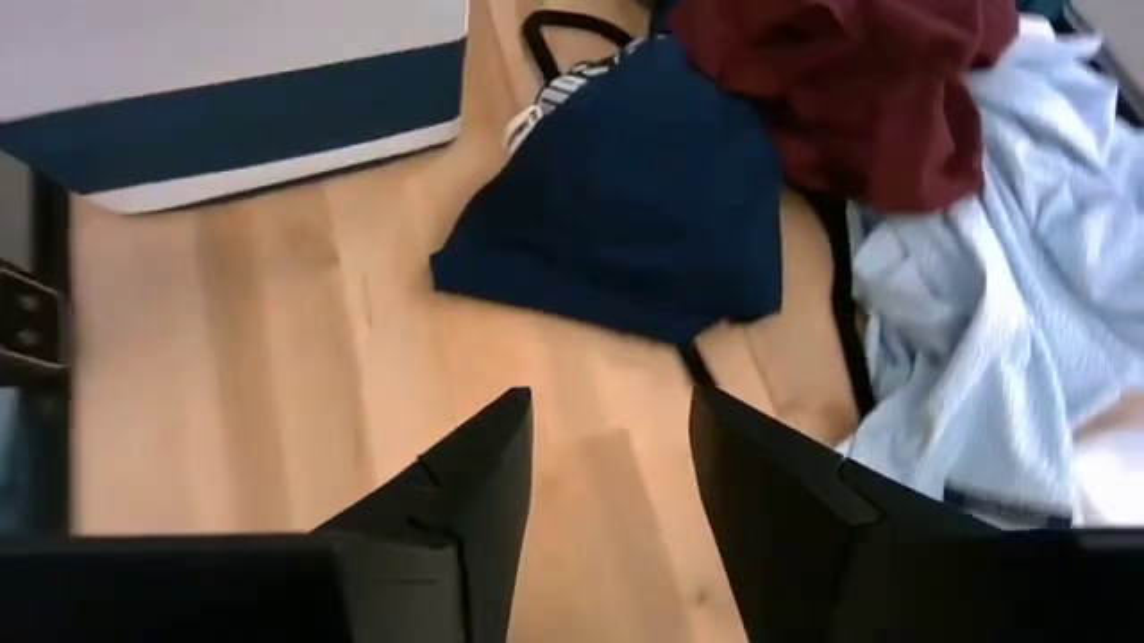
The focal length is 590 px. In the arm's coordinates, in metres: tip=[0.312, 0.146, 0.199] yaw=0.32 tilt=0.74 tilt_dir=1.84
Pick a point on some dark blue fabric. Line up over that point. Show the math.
Dark blue fabric: pixel (617, 231)
Where the gripper would land: (571, 505)
Offset right in the image ≈ 0.023 m
Offset up in the image ≈ 0.144 m
Image right, in the arm's axes = (cos(yaw), sin(yaw)) = (cos(0.32), sin(0.32)) = (0.949, 0.315)
Image up, in the arm's axes = (-sin(yaw), cos(yaw)) = (-0.315, 0.949)
Move = offset right * image right + offset up * image up = 0.023 * (0.949, 0.315) + 0.144 * (-0.315, 0.949) = (-0.024, 0.144) m
Target = tip + move = (0.312, 0.146) + (-0.024, 0.144) = (0.288, 0.290) m
Distance to move = sqrt((-0.024)^2 + 0.144^2) = 0.146 m
Lined up already (within 0.02 m)? 0.146 >= 0.02, so no
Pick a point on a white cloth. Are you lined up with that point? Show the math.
White cloth: pixel (998, 283)
Where the gripper would land: (571, 505)
Offset right in the image ≈ 0.223 m
Offset up in the image ≈ 0.109 m
Image right, in the arm's axes = (cos(yaw), sin(yaw)) = (cos(0.32), sin(0.32)) = (0.949, 0.315)
Image up, in the arm's axes = (-sin(yaw), cos(yaw)) = (-0.315, 0.949)
Move = offset right * image right + offset up * image up = 0.223 * (0.949, 0.315) + 0.109 * (-0.315, 0.949) = (0.177, 0.174) m
Target = tip + move = (0.312, 0.146) + (0.177, 0.174) = (0.489, 0.320) m
Distance to move = sqrt(0.177^2 + 0.174^2) = 0.248 m
Lined up (within 0.02 m)? 0.248 >= 0.02, so no
